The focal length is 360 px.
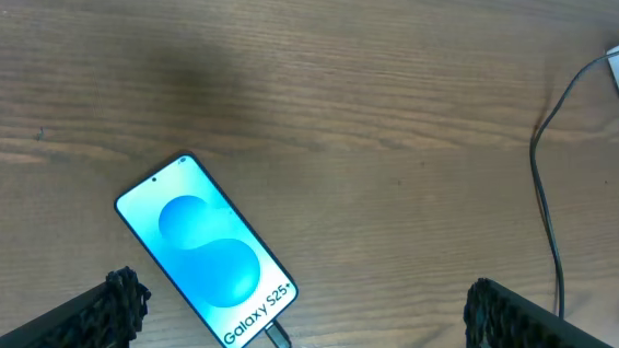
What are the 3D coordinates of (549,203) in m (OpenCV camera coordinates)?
(0.286, 0.035, 0.424)

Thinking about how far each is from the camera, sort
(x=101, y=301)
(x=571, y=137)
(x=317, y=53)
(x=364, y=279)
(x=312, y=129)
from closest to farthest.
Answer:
(x=101, y=301)
(x=364, y=279)
(x=312, y=129)
(x=317, y=53)
(x=571, y=137)

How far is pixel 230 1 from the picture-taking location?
0.365 metres

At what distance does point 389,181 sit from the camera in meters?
0.366

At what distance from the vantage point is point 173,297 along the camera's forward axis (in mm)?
281

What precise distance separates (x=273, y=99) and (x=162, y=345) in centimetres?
23.5

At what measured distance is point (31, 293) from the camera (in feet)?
0.834

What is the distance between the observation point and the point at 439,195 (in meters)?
0.380

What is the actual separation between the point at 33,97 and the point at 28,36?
57 millimetres

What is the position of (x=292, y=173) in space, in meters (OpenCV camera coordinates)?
(-0.016, -0.001, 0.338)

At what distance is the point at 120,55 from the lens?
0.317 meters

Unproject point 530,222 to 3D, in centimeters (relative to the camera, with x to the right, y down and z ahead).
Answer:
(25.4, 5.6, 40.8)

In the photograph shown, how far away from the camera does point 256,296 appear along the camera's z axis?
0.292m

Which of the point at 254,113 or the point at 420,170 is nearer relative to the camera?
the point at 254,113

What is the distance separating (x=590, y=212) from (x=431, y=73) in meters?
0.263

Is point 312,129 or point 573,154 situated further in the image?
point 573,154

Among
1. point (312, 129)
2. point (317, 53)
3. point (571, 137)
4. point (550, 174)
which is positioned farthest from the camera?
point (571, 137)

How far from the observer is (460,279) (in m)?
0.362

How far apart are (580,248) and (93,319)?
19.88 inches

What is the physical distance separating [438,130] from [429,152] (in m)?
0.031

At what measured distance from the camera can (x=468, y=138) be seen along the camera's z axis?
41.2 cm

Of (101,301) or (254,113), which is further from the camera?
(254,113)

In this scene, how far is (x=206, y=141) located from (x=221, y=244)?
9.4cm
